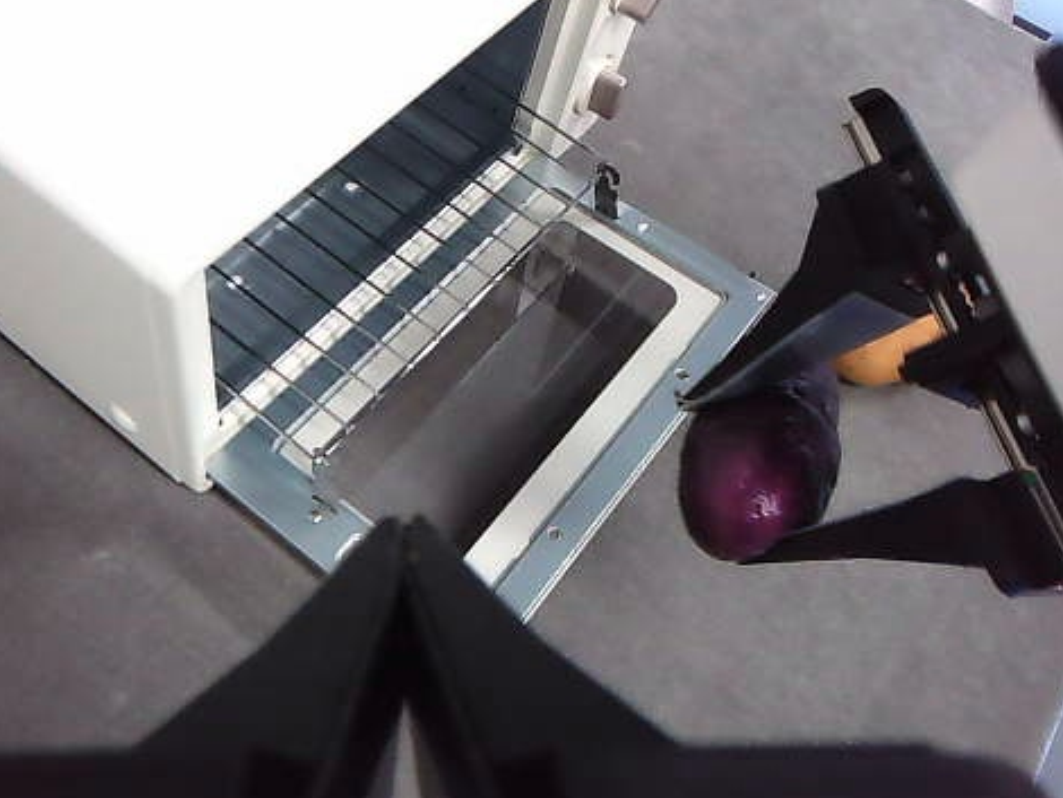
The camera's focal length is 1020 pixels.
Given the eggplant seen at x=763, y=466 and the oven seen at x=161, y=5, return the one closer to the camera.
the eggplant
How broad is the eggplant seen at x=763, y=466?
5.1 centimetres
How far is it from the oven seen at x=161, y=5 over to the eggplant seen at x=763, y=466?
29.0 centimetres
